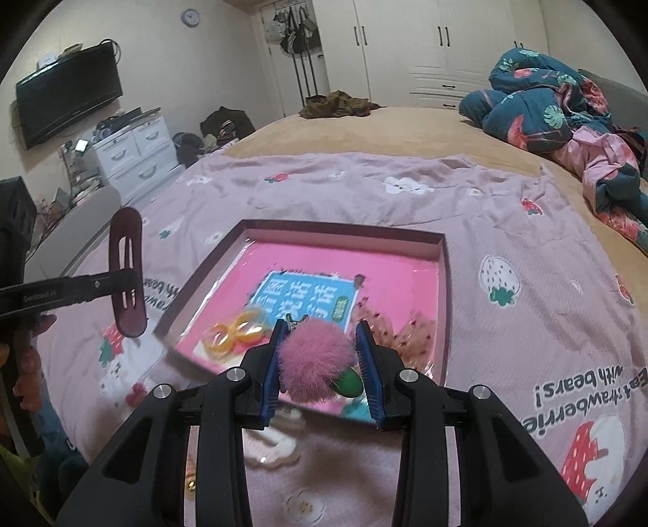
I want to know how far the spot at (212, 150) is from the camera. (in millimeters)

Approx. 1594 mm.

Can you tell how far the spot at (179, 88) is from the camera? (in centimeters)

Approx. 150.3 cm.

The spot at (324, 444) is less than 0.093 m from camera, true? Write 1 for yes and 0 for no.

0

